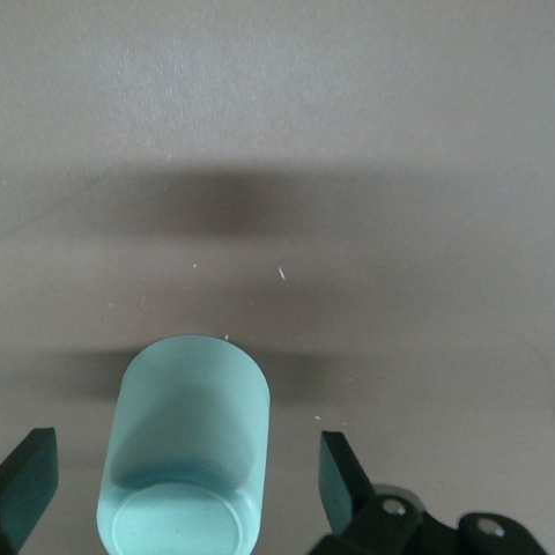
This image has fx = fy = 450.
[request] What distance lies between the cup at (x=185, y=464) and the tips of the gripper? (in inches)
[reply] Around 0.8 inches, I'd say.
